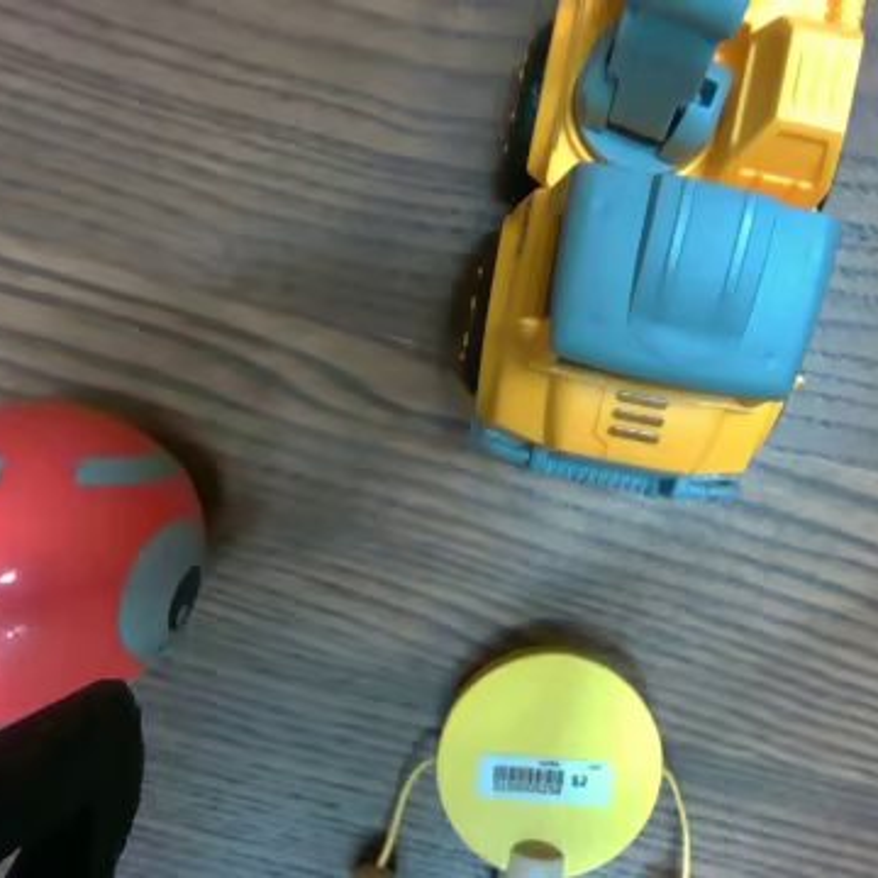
**Assuming identical actual sizes, which would cover fewer pixels: the yellow round toy at column 549, row 769 or the yellow toy truck?**
the yellow round toy

**Suppose the lens faces south horizontally: is the yellow toy truck more to the west or east of the image centre?**
west

**If the lens is focused on the yellow toy truck, should I tell the photographer to turn the focus nearer or farther to sharpen the yellow round toy at column 549, row 769?**
farther

**In this photo, which edge of the red ball-shaped toy at column 6, row 562 faces toward the yellow round toy at column 549, row 769: left or right?**
right

**Reading the objects left to right like words in a sentence, does the red ball-shaped toy at column 6, row 562 come after or before the yellow round toy at column 549, row 769?**
before

